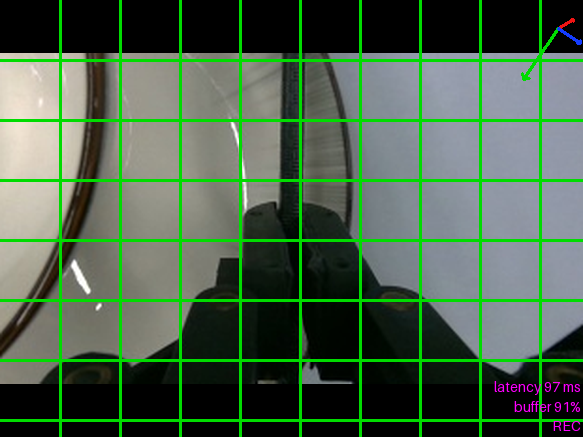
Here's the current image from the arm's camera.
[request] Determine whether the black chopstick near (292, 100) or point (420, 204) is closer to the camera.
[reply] black chopstick near (292, 100)
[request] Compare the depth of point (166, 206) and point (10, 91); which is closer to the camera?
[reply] point (10, 91)
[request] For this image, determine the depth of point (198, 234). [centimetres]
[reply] 12.6
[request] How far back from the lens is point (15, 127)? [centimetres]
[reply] 9.7
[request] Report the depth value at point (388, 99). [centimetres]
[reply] 14.6
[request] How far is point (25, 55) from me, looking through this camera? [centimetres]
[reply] 9.5
